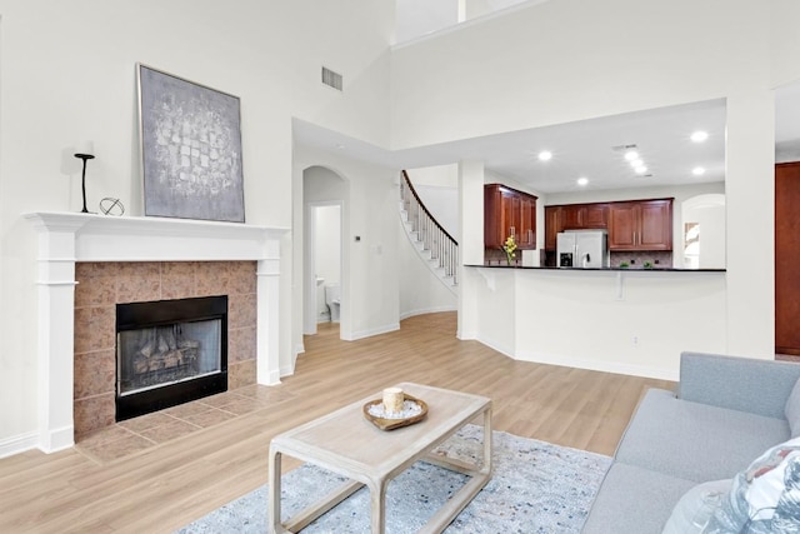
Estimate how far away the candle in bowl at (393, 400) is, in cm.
212.3
